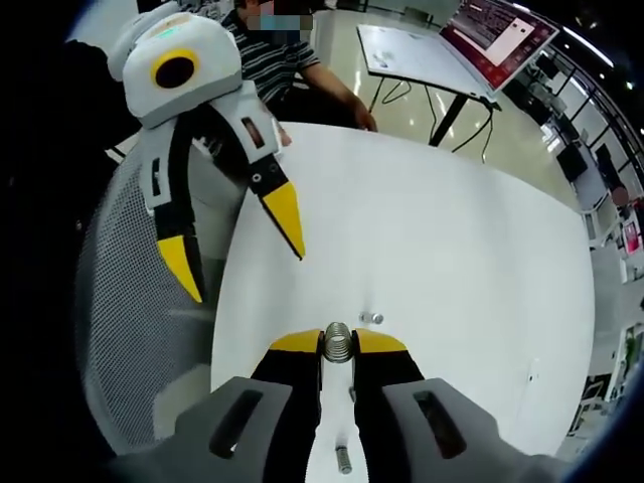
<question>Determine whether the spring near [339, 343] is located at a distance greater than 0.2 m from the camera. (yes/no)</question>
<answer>no</answer>
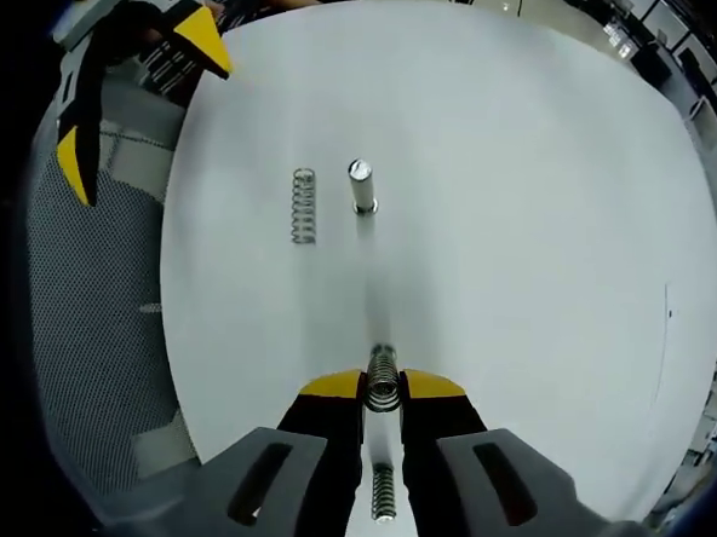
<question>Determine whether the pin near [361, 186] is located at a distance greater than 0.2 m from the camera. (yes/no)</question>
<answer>no</answer>
